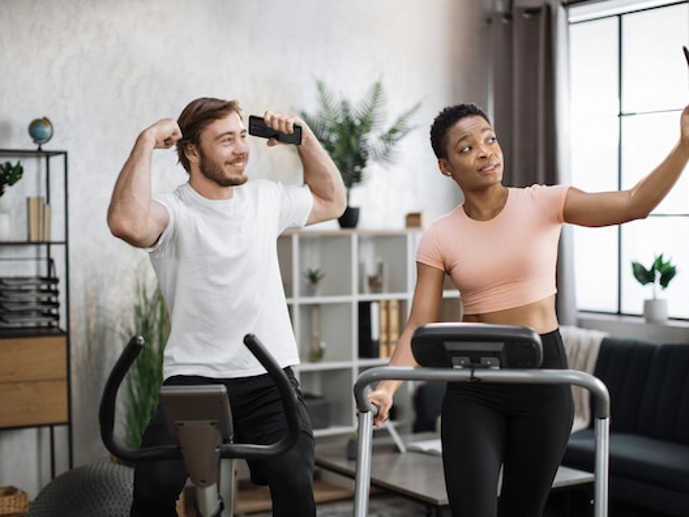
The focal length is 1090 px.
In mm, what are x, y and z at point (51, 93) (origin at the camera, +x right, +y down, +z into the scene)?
(-1449, -817, 5421)

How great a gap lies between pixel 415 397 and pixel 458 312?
21.4 inches

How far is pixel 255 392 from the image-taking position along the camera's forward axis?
9.50ft

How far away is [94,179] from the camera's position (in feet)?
18.1

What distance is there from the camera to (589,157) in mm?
6388

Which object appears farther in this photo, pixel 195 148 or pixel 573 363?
pixel 573 363

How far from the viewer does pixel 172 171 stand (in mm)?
5718

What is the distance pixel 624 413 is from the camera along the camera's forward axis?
549cm

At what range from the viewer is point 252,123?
3.03 m

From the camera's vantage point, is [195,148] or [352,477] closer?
[195,148]

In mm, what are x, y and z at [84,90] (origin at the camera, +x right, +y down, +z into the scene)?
(-1307, -842, 5503)

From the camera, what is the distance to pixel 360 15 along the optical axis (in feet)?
20.8

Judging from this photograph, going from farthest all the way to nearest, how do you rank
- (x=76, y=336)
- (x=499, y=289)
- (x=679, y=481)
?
(x=76, y=336) → (x=679, y=481) → (x=499, y=289)

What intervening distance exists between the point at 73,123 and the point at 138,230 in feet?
9.20

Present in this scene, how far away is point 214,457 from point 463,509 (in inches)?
27.8

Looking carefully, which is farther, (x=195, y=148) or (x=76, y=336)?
(x=76, y=336)

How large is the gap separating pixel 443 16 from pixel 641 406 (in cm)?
267

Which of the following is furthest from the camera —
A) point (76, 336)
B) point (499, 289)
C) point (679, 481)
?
point (76, 336)

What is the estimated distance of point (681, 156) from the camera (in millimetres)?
2635

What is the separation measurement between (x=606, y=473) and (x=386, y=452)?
8.98ft

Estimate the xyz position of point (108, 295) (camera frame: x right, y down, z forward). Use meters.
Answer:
(-1.20, 0.19, 5.58)

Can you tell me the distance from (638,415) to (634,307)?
35.7 inches

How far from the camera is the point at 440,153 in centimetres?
305
